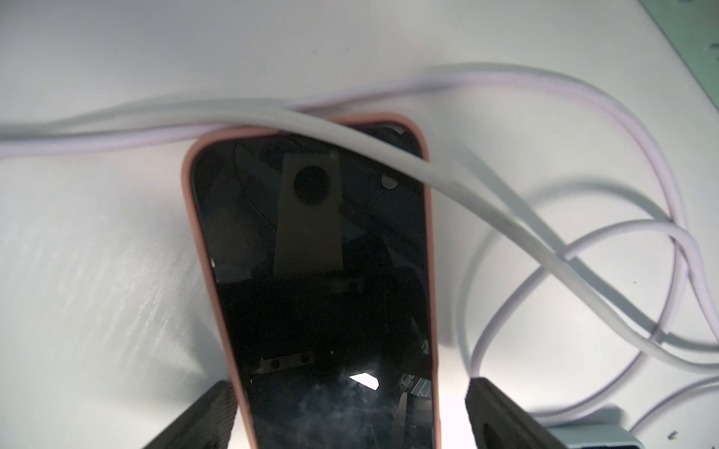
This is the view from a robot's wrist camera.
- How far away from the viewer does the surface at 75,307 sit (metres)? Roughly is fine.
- 0.08 meters.
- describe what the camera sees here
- A phone with a dark, reflective screen and a pinkish edge lies on a white surface with pale cables looped over and beside it, and two dark gripper tips show at the bottom.
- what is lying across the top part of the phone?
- A white cable is lying across the top part of the phone.
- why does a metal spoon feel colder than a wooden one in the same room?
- Metal conducts heat away from your hand faster than wood does.
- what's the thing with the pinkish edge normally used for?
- calls, messages and apps
